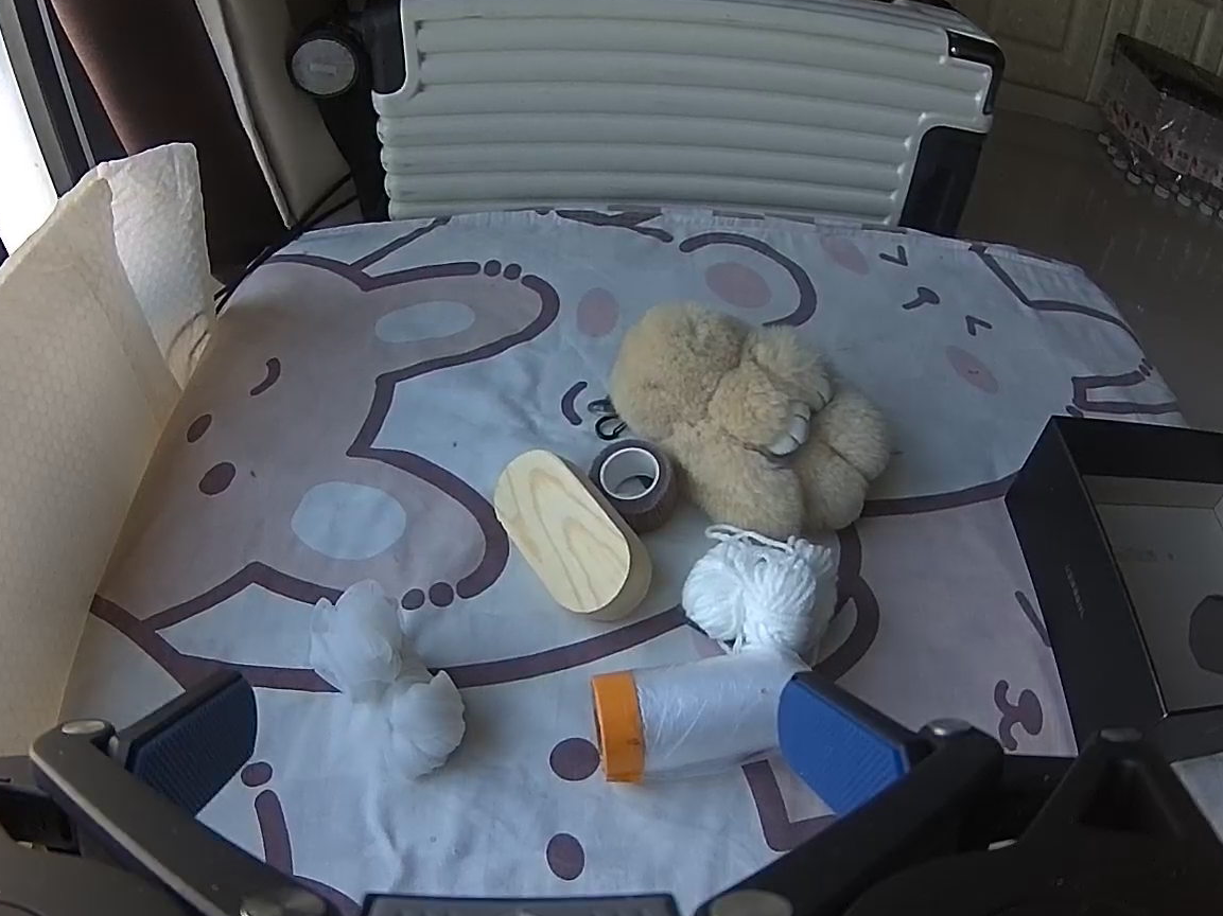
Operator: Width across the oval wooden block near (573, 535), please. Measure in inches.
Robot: 1.9 in
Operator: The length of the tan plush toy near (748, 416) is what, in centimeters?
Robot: 14.9 cm
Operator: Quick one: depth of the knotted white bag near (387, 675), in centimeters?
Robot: 31.1 cm
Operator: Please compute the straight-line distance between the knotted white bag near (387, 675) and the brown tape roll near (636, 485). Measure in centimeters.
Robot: 15.4 cm
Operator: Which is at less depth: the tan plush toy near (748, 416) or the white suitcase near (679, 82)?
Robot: the tan plush toy
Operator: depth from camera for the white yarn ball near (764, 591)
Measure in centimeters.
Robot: 32.4 cm
